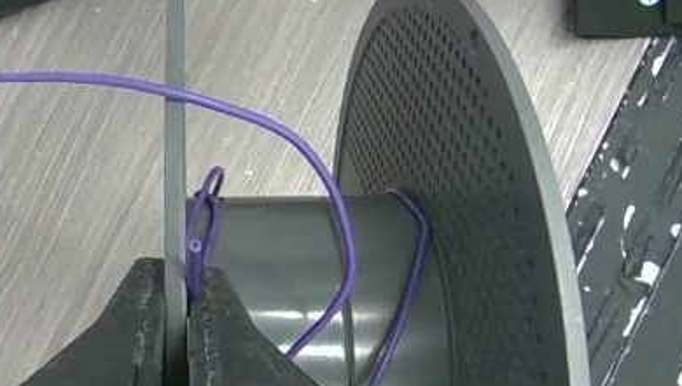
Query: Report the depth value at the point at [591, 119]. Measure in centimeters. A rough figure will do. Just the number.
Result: 48
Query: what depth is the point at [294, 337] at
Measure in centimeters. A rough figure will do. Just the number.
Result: 18
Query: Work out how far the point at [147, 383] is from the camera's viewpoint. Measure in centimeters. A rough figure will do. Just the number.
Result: 9
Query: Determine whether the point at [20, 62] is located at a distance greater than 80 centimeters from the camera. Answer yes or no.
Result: No.
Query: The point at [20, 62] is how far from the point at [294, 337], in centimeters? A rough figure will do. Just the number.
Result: 34
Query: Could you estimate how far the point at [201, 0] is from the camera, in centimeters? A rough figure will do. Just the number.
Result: 46
